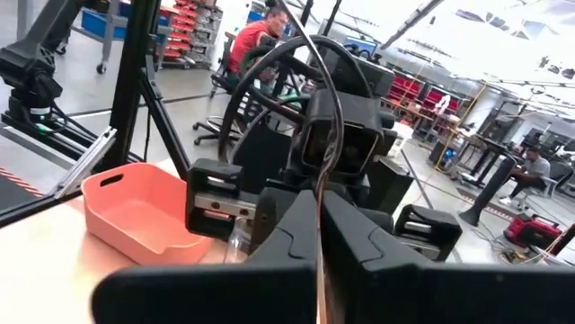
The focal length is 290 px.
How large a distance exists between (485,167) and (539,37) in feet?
6.587

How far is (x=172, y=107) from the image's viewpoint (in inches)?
146.00

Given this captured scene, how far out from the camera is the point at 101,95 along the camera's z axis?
2957 millimetres

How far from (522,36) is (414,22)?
1521 mm

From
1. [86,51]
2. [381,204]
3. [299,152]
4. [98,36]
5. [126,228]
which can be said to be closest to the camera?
[299,152]

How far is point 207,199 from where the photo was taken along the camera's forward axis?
0.638ft

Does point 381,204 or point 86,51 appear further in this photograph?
point 86,51

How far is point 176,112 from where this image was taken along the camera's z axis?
3.577 m

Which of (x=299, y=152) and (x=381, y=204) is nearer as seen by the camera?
(x=299, y=152)

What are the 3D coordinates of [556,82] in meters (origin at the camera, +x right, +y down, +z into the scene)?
(3.972, -1.138, 4.225)

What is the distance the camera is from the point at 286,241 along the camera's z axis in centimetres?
6.8

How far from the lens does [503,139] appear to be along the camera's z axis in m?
4.657

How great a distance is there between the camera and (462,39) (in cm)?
446.3

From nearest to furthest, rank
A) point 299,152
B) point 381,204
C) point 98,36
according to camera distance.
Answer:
1. point 299,152
2. point 381,204
3. point 98,36

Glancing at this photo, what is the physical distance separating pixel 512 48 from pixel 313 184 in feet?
18.166

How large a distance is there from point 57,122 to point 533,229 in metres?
4.627

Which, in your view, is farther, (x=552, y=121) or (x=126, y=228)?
(x=552, y=121)

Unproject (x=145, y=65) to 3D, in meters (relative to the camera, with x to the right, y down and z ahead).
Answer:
(-0.247, -0.167, 0.509)

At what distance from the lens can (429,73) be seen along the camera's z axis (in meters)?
4.754

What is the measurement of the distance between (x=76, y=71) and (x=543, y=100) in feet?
21.016

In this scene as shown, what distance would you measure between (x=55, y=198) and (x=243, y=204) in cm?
45.8

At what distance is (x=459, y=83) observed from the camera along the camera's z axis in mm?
4678

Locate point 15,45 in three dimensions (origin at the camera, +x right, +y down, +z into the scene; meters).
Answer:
(-0.536, -0.228, 0.574)
